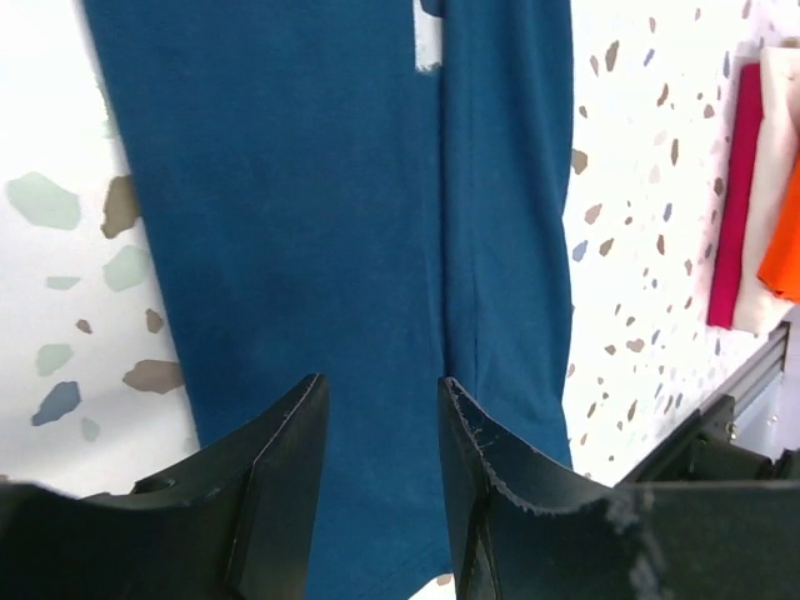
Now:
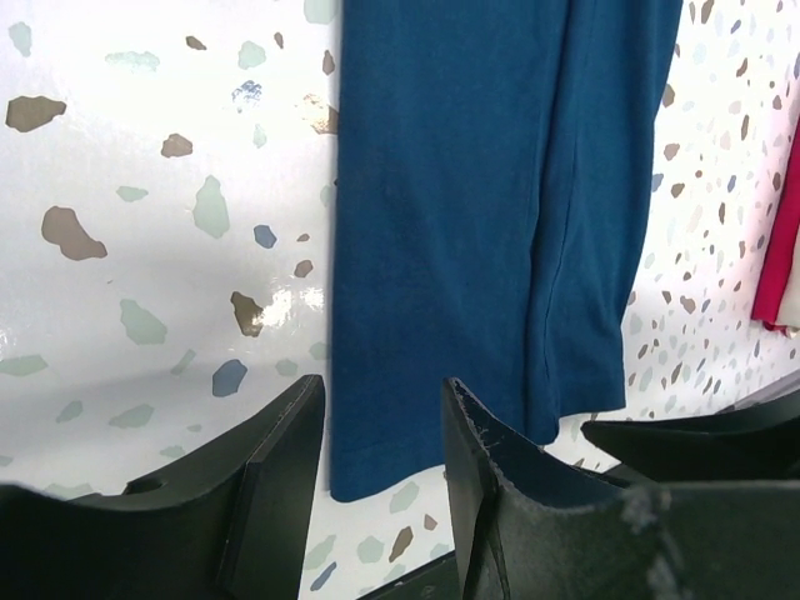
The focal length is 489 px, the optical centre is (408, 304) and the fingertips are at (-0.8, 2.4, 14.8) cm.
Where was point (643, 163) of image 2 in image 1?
[557, 258]
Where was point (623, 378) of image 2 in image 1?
[569, 451]
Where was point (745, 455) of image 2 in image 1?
out of view
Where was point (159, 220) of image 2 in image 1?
out of view
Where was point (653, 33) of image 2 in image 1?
[543, 132]
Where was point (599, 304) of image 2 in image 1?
[532, 402]
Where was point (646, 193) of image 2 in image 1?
[566, 283]
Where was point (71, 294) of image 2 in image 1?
out of view
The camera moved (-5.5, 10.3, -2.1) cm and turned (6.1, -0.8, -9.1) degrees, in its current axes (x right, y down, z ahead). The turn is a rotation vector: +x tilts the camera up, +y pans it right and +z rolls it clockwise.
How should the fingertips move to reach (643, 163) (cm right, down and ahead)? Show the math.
Same point in image 1: (557, 258)
Lens distortion: small
Without the rotation = (557, 258) rotated by (-6.1, 0.8, 9.1) degrees = (565, 335)
Shift in y = 335 − 163 = 172 px
Pixels from centre = 335 − 304 = 31 px
Depth = (focal length × move down − pixels from centre × move ahead) / shift = (489 × 10.3 − 31 × (-2.1)) / 172 = (5036.7 − (-65.1)) / 172 = 5101.8 / 172 = 29.7 cm
Right of the camera ≈ 14.4 cm
Down from the camera ≈ -8.7 cm
Offset = (right, down, depth) − fingertips = (14.4, -8.7, 29.7) − (-0.8, 2.4, 14.8) = (15.2, -11.1, 14.9) cm
If I closed now, would that point be between the fingertips? no
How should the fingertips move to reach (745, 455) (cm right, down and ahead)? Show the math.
Same point in image 1: out of view, so can't triangulate
Estimated depth ≈ 20.3 cm
Right of the camera ≈ 14.2 cm
Down from the camera ≈ 6.4 cm
Offset = (right, down, depth) − fingertips = (14.2, 6.4, 20.3) − (-0.8, 2.4, 14.8) = (15.0, 4.0, 5.5) cm
If I closed now, would that point be between the fingertips? no
